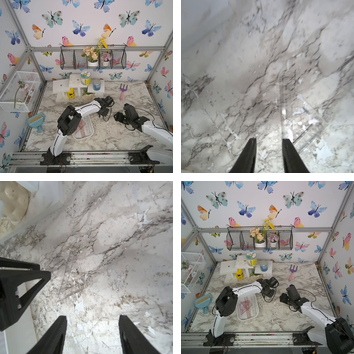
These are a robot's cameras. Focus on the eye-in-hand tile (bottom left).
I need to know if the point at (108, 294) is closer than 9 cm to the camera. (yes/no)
no
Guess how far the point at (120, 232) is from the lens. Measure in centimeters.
The point at (120, 232) sits about 15.5 cm away.
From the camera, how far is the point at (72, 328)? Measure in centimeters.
Approximately 19.7 cm.
